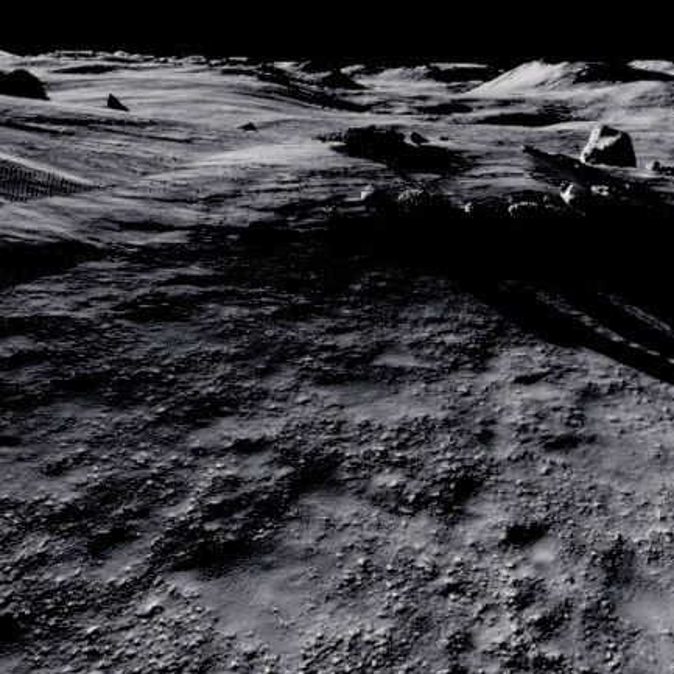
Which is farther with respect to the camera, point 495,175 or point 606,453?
point 495,175

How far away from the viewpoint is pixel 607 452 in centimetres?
828

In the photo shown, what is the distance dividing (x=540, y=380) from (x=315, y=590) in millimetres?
6557

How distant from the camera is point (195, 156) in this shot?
2237 cm

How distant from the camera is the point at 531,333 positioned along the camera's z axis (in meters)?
11.8

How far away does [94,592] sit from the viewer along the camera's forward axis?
215 inches

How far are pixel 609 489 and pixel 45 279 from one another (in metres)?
11.7

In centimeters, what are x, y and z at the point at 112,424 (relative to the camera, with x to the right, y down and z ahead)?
(-337, 130, 762)

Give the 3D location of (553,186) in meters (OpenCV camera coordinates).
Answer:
(8.98, -6.27, 20.30)

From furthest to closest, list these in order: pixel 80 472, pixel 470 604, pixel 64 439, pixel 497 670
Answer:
pixel 64 439 > pixel 80 472 > pixel 470 604 > pixel 497 670

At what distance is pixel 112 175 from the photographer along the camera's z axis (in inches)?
734

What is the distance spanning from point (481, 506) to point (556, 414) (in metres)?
3.01

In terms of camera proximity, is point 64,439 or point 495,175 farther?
point 495,175

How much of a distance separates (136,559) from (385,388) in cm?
506

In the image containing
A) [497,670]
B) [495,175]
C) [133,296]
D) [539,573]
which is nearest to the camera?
[497,670]

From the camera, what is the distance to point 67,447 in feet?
23.2

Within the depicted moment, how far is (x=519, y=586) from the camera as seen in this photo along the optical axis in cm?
602

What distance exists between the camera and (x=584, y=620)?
567cm

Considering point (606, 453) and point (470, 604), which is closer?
point (470, 604)

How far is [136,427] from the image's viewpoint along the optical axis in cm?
765

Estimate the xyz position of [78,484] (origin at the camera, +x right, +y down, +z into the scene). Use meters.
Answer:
(-3.34, 1.91, 6.57)

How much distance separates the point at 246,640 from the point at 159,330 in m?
6.31

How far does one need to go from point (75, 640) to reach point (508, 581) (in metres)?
4.78
